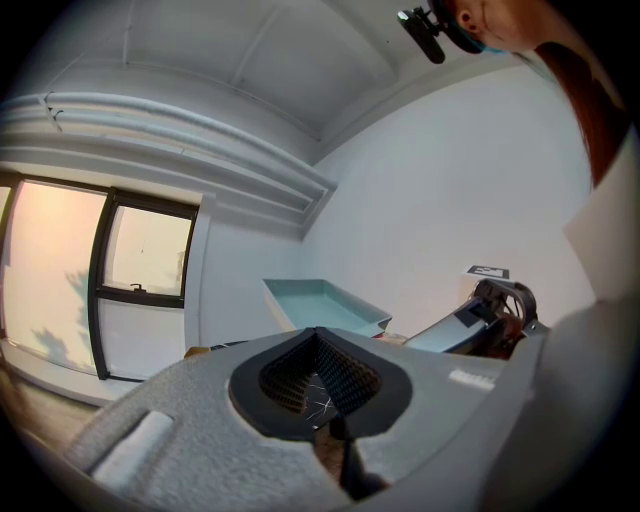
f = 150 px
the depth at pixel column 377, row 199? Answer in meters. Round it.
Its depth is about 1.03 m.

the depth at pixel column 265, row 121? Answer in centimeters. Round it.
Depth: 143 cm.

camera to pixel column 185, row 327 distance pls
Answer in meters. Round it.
Depth: 0.85 m.

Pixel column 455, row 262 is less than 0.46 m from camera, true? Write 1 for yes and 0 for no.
0

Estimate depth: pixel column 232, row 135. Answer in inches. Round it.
29 in or so.

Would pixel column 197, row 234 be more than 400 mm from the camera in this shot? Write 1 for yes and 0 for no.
1

